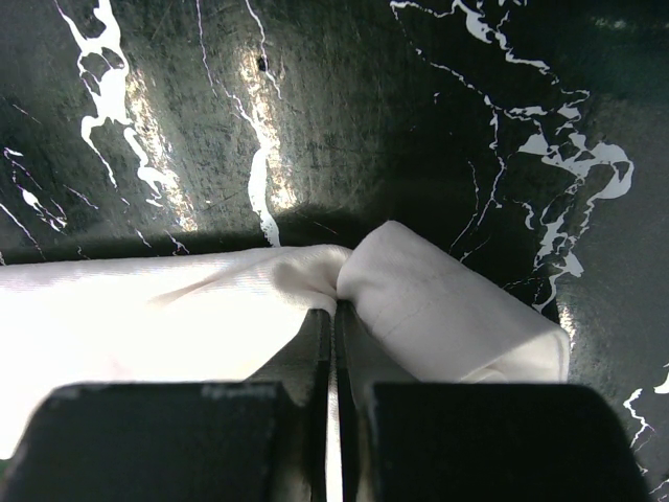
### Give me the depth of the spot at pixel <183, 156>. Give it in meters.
That's 0.13 m.

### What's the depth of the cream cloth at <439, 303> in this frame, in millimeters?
Its depth is about 115 mm.

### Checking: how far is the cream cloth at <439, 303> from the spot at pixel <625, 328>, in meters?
It's about 0.07 m.

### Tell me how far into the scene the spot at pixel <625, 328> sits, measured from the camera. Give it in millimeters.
136 mm from the camera.

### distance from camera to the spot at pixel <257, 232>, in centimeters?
Its depth is about 14 cm.

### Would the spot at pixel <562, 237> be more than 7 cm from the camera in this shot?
yes

